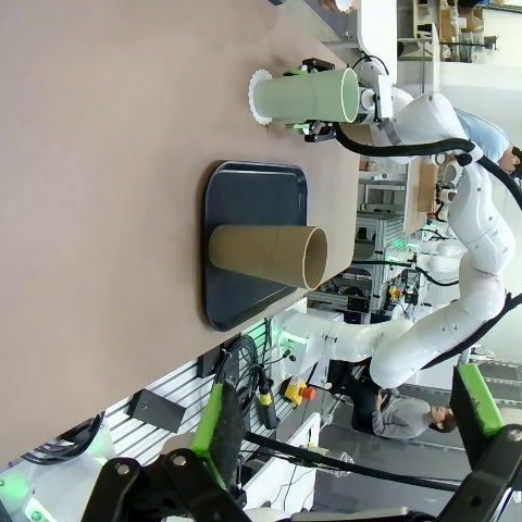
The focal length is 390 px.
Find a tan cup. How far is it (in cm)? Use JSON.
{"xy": [282, 255], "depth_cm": 50.1}
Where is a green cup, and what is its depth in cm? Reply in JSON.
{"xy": [325, 95], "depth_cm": 55.1}
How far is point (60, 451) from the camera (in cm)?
42.6
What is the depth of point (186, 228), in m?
0.511
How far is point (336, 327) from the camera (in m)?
1.104
